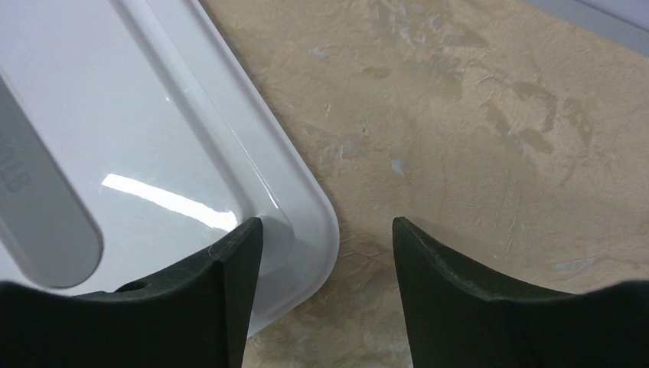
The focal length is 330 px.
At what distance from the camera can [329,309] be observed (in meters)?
0.161

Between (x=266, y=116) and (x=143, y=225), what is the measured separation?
0.241 feet

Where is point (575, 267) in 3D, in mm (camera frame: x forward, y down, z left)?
(166, 39, -124)

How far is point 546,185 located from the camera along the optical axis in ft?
0.552

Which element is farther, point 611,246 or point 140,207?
point 611,246

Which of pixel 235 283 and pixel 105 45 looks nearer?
pixel 235 283

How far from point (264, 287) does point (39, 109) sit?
5.09 inches

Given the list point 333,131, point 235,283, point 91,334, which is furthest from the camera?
point 333,131

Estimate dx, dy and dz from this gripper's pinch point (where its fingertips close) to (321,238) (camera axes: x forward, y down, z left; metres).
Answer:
(0.002, 0.007, 0.002)

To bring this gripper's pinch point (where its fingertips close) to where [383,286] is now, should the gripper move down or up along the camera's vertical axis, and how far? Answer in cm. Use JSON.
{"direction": "down", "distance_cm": 3.2}

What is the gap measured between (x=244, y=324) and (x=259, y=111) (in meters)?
0.090

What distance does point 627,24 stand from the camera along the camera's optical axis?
0.578 feet

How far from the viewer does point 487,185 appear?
16.7cm

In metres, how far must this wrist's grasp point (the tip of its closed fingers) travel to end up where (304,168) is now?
0.027

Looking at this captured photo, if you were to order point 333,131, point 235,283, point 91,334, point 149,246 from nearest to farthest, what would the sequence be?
point 91,334 → point 235,283 → point 149,246 → point 333,131

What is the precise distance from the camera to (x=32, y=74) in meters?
0.148

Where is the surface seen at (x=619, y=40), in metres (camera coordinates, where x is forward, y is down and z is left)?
(0.174, -0.079, -0.153)

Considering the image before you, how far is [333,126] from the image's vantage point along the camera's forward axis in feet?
0.547

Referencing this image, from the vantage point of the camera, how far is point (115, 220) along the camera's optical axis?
0.478 ft

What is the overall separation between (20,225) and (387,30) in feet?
0.635

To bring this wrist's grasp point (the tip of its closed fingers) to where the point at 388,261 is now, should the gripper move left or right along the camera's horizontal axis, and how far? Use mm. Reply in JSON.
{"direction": "right", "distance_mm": 30}

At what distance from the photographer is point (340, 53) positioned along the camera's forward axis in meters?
0.169

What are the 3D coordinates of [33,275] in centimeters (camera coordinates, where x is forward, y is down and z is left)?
(14.3, 3.7, 12.9)

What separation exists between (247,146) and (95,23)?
0.091 metres

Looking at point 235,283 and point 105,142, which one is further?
point 105,142

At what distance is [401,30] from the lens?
0.171m

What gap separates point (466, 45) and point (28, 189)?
0.717ft
